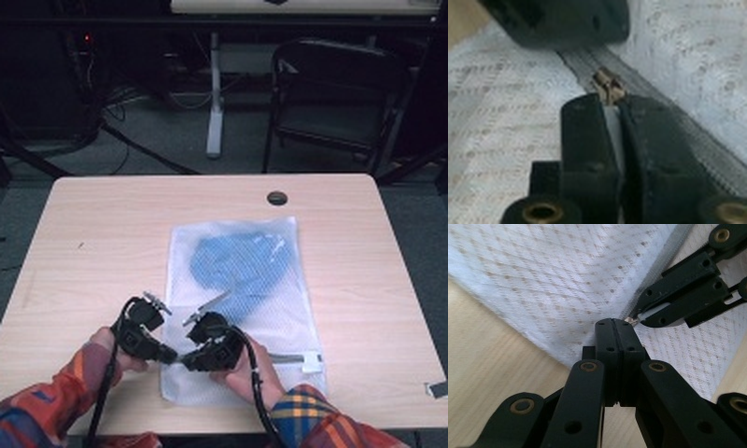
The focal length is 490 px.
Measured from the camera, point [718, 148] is 4.3 inches away.
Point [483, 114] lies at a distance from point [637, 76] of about 1.6 inches.
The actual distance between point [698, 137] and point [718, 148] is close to 0.2 inches.
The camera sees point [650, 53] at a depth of 4.6 inches.
